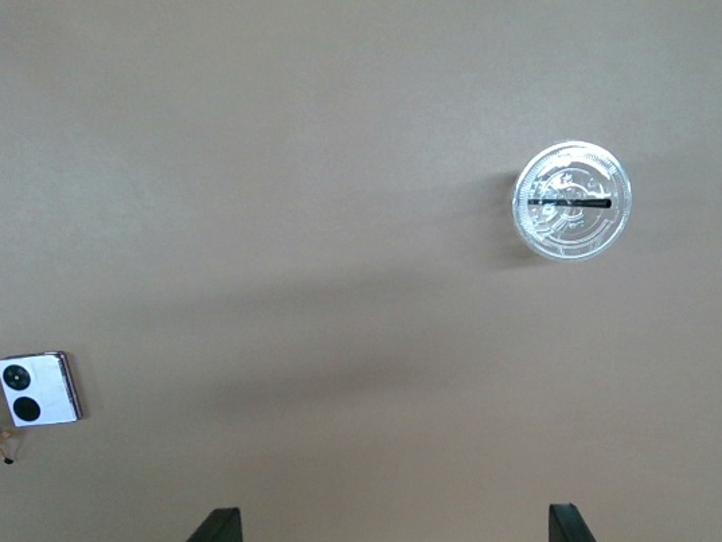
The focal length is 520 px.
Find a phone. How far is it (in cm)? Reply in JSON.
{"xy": [38, 388], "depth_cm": 60.4}
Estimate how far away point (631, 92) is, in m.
0.535
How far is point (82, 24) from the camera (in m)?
0.532
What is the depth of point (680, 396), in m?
0.612
